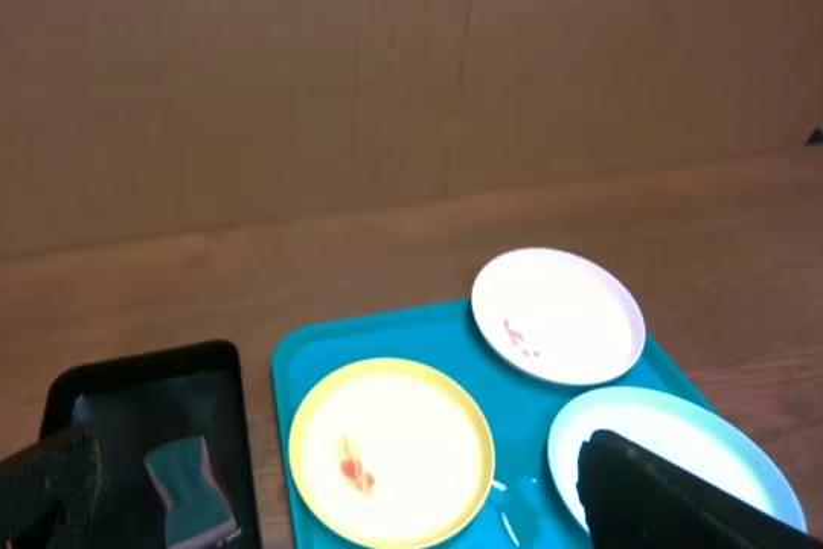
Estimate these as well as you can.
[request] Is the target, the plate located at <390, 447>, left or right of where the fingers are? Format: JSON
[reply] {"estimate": "right"}
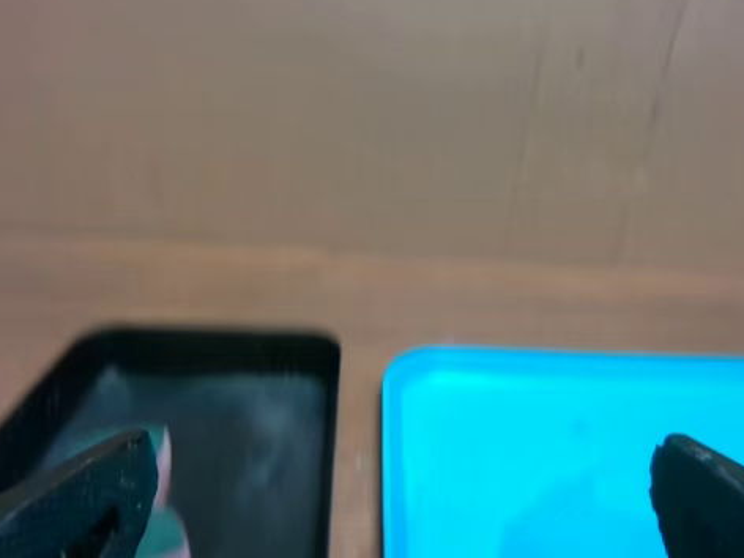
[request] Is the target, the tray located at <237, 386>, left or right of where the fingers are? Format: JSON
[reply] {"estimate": "left"}
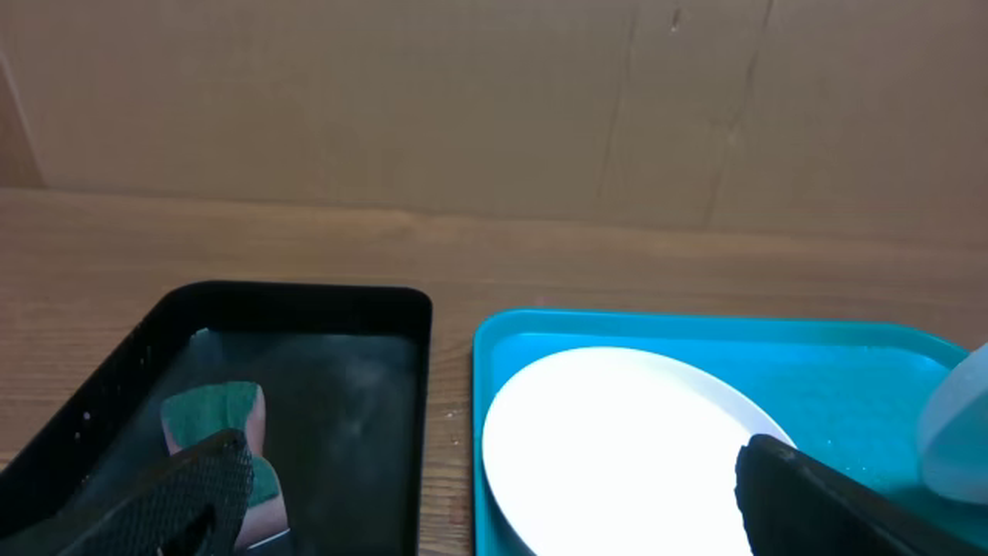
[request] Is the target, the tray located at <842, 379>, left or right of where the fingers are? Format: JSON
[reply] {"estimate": "right"}
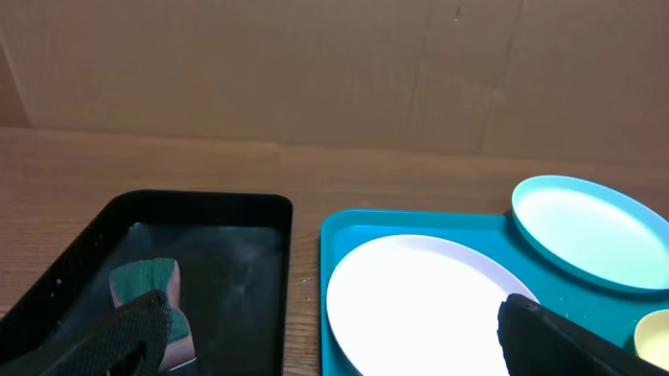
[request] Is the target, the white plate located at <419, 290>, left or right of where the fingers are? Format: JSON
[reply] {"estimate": "right"}
